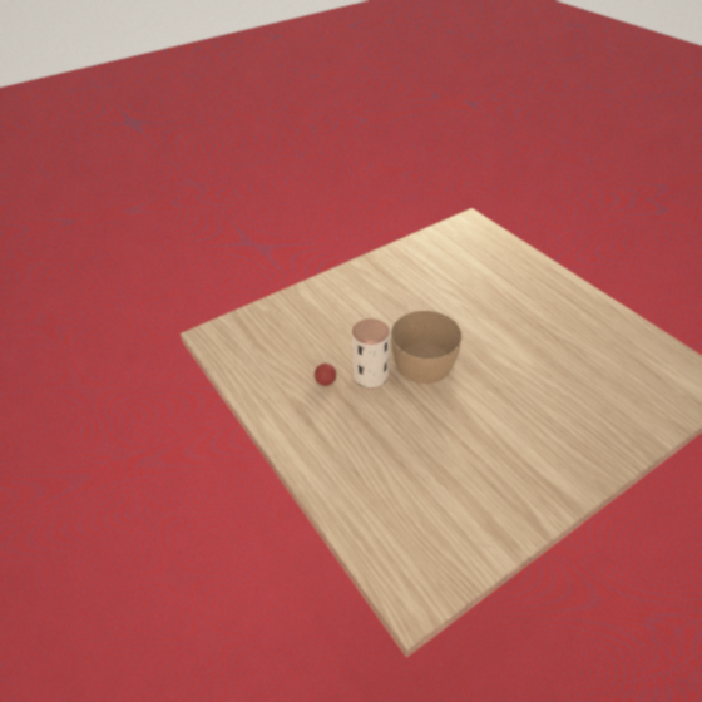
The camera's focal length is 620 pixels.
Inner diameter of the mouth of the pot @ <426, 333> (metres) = 0.128
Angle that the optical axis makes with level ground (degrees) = 45
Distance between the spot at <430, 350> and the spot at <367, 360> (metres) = 0.175
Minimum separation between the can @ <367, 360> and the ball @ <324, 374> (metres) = 0.032
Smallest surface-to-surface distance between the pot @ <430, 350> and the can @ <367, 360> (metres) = 0.010
